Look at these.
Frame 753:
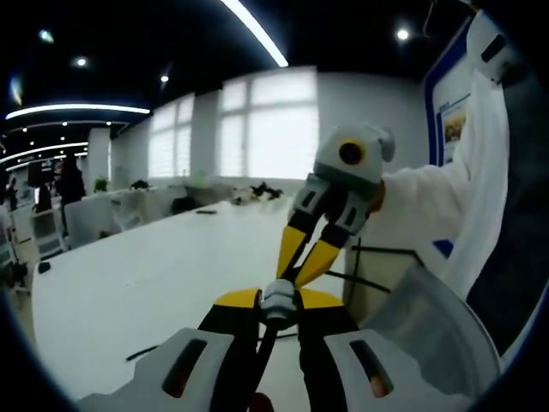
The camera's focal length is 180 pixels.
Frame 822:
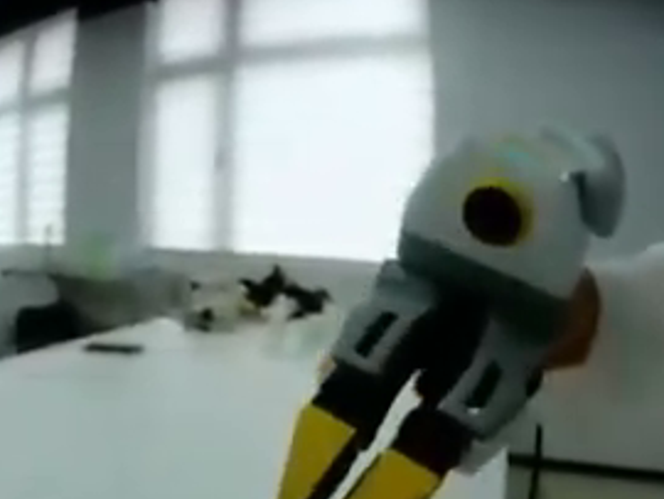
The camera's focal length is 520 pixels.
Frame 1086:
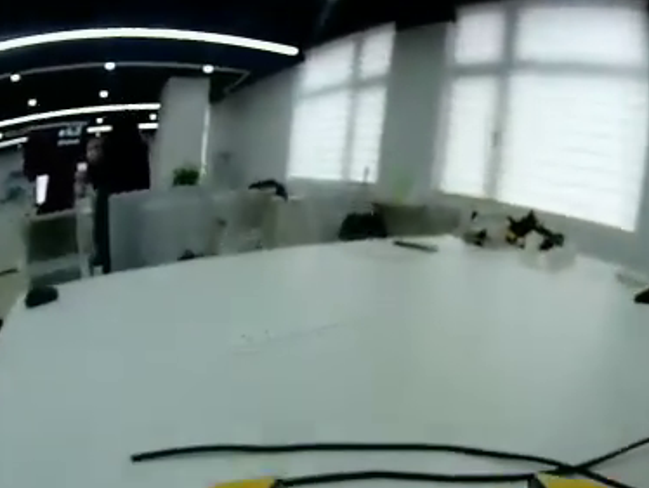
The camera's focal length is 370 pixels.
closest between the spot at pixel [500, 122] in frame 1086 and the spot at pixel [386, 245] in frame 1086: The spot at pixel [386, 245] in frame 1086.
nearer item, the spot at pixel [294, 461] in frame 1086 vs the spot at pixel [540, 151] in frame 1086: The spot at pixel [294, 461] in frame 1086.
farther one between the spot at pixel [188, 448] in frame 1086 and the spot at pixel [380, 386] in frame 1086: The spot at pixel [380, 386] in frame 1086.
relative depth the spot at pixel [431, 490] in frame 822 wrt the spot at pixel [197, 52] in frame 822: -101.8 inches.
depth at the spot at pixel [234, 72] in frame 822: 105.4 inches.
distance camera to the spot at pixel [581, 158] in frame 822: 7.4 inches.
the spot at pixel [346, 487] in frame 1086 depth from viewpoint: 10.6 inches.
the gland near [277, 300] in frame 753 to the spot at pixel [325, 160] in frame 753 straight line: 5.7 inches.
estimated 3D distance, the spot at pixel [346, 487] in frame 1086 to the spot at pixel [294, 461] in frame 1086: 2.3 inches.
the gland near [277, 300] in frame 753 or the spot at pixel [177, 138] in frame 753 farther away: The spot at pixel [177, 138] in frame 753.
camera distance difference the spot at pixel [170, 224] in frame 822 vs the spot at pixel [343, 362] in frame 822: 103.9 inches.
